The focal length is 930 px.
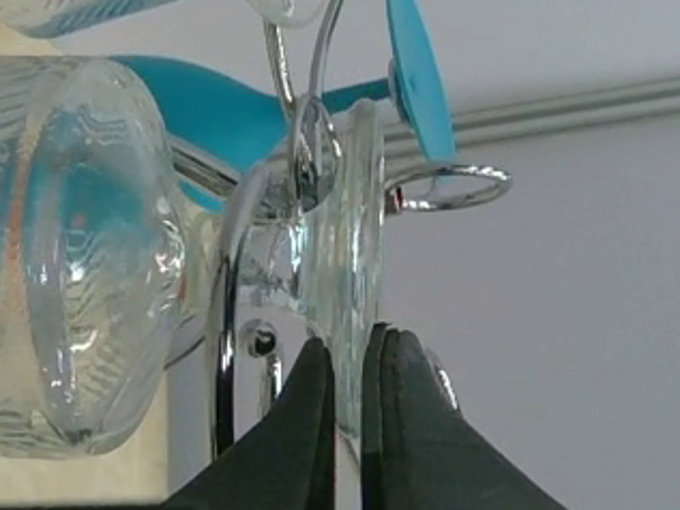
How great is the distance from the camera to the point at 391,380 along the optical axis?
12.0cm

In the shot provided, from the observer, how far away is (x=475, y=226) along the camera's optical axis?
3.122 feet

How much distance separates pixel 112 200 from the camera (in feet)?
0.482

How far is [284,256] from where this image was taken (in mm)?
151

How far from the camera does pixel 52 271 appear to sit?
0.454 feet

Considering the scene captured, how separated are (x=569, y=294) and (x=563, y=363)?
0.224ft

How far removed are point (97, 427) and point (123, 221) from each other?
1.29 inches

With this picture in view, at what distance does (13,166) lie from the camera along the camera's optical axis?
0.138 metres

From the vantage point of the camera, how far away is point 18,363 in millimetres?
137

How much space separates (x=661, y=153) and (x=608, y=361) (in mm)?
219

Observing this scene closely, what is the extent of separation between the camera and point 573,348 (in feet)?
2.924

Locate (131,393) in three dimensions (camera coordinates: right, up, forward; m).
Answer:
(-0.034, -0.023, 0.155)

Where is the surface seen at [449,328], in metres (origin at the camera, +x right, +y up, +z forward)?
(0.110, -0.074, 0.927)

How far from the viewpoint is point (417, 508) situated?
7.9cm

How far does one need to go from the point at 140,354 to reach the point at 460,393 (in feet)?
2.549

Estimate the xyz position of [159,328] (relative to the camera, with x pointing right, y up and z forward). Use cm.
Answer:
(-3.0, -1.2, 15.7)
